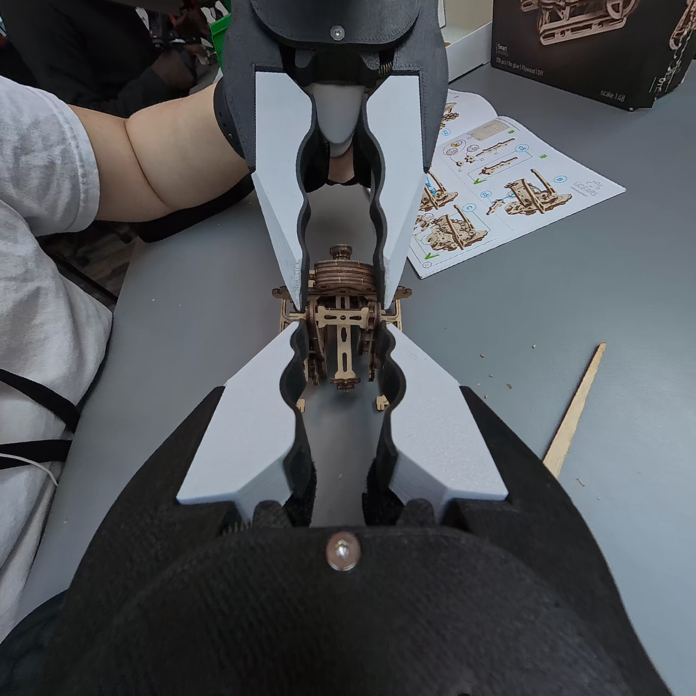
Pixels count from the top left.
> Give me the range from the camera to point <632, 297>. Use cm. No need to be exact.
16cm
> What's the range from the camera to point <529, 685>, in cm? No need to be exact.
4cm
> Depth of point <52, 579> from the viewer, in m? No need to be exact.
0.18m
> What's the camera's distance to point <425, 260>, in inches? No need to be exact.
9in
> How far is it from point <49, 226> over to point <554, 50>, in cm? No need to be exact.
49cm
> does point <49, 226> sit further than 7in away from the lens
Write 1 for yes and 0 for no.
1
